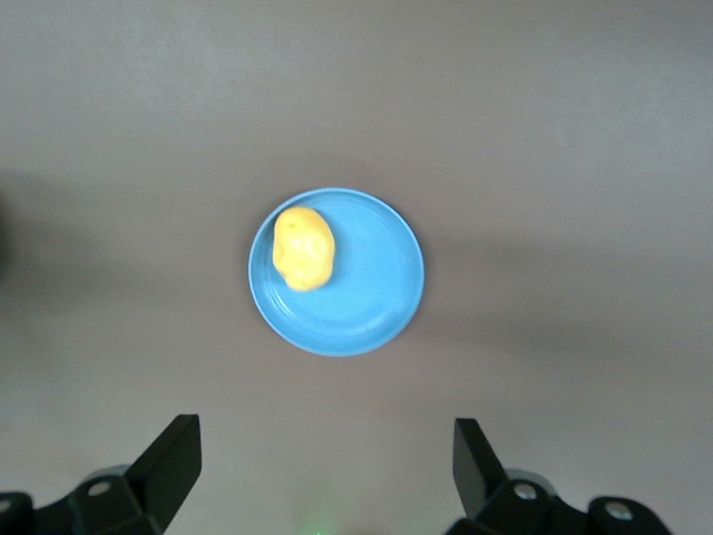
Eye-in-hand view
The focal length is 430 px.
Q1. Give me the range from the camera to the plate located at (369,300).
A1. Looks like 51.8 cm.

Q2. Give me the range from the camera to the potato located at (303,247).
A2. Looks like 45.3 cm.

Q3. Give me the range from the camera to the surface at (502,400).
A3. Looks like 56.2 cm.

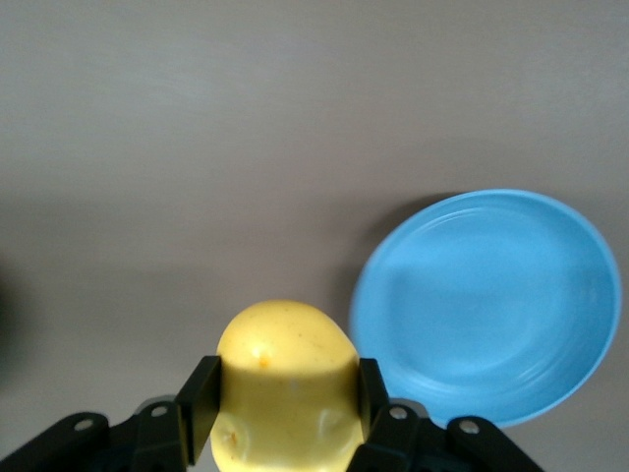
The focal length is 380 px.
Q4. Give me the range from the camera to the plate located at (488,306).
A4. Looks like 30.7 cm.

Q5. Give me the range from the camera to the potato located at (286,379).
A5. Looks like 13.8 cm.

Q6. Give me the range from the camera to the surface at (355,177).
A6. Looks like 28.9 cm.

